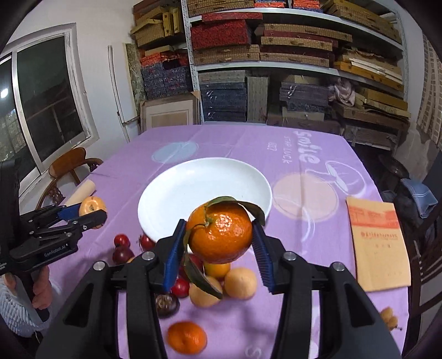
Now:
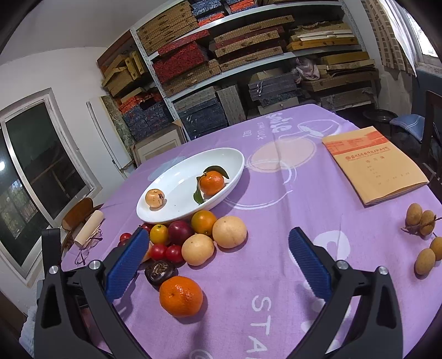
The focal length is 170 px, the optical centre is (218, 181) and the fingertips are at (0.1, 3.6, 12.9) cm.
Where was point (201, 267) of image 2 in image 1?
[205, 309]
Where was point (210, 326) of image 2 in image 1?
out of view
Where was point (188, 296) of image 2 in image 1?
[196, 345]
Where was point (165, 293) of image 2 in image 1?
[177, 338]
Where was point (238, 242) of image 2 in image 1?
[247, 295]
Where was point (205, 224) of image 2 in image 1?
[219, 271]
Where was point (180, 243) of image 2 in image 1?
[187, 278]
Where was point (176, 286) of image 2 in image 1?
[188, 335]
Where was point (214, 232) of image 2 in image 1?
[226, 281]
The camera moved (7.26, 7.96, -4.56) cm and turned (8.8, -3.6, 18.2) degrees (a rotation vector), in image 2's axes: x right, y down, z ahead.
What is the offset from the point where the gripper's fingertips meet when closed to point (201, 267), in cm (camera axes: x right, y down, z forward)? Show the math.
Match in image 1: (205, 309)
Lens distortion: too large to triangulate
Depth ≈ 20.0 cm
Right of the camera ≈ -2.2 cm
Down from the camera ≈ 11.1 cm
From the fingertips = (right, down, depth) − fingertips = (-2.2, 11.1, 20.0) − (0.1, 3.6, 12.9) = (-2.3, 7.5, 7.1) cm
Between the fingers? no
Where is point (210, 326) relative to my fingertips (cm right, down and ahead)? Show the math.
Match in image 1: out of view, so can't triangulate
Depth ≈ 12.7 cm
Right of the camera ≈ -0.8 cm
Down from the camera ≈ 14.8 cm
From the fingertips = (right, down, depth) − fingertips = (-0.8, 14.8, 12.7) − (0.1, 3.6, 12.9) = (-0.9, 11.2, -0.2) cm
Between the fingers? no
